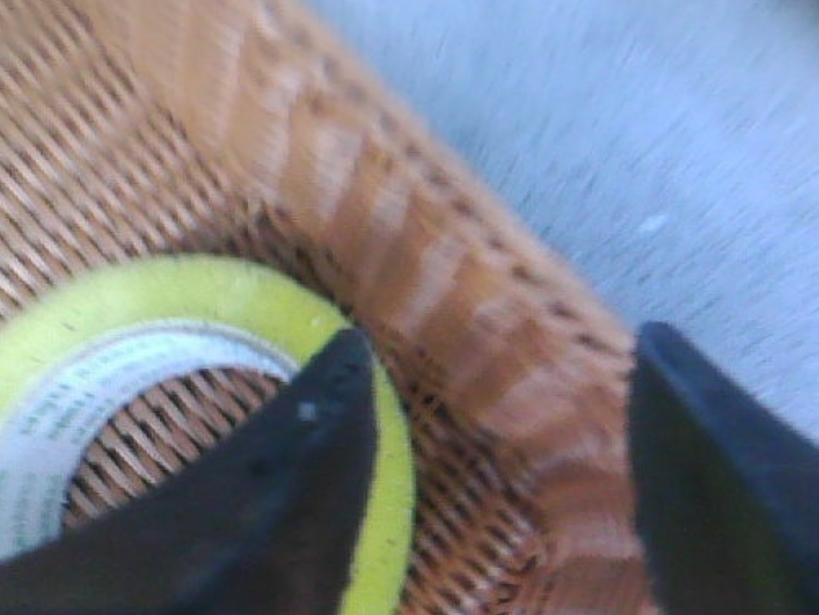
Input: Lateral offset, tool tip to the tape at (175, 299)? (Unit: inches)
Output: 2.9 in left
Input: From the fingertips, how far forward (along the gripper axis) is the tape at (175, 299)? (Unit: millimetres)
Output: approximately 68 mm
